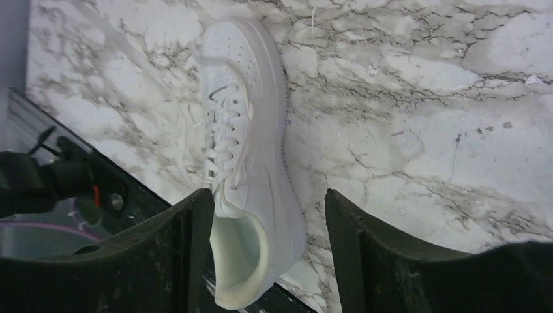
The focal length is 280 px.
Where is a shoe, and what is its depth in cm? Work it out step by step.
Location: (258, 239)
Edge pixels: (235, 18), (263, 292)
Size in the image = √((263 − 235)² + (292 − 18)²) = 275 px
Real size ≈ 25.9 cm
Depth = focal length × real size / size in the image = 280 × 25.9 / 275 = 26.4 cm
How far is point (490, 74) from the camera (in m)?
0.23
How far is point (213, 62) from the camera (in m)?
0.28
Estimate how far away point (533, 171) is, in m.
0.23
